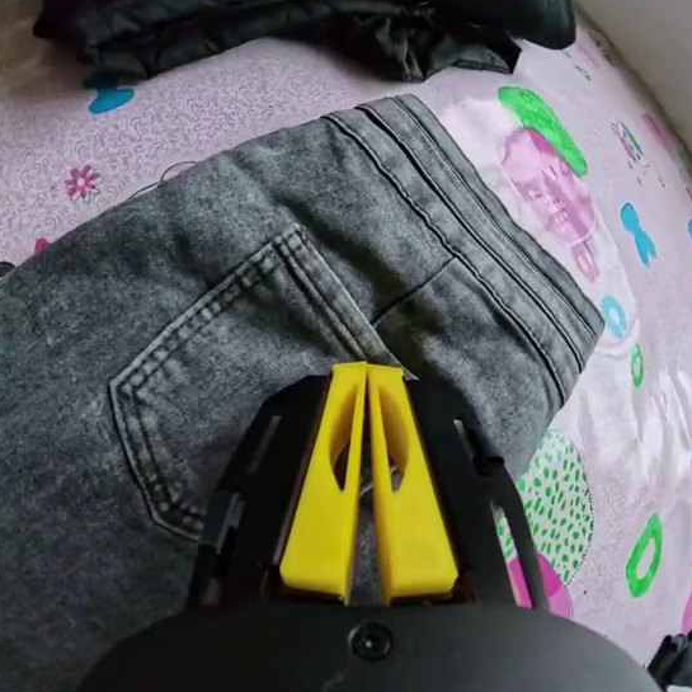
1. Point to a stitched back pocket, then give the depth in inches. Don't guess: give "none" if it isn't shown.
<246, 353>, 5.6 inches
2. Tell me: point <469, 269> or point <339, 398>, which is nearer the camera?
point <339, 398>
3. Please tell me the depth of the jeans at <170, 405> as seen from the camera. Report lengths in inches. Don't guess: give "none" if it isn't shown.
5.2 inches
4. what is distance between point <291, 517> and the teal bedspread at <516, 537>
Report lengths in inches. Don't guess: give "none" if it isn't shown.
none
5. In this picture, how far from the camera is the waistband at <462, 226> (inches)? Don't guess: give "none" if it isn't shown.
7.2 inches
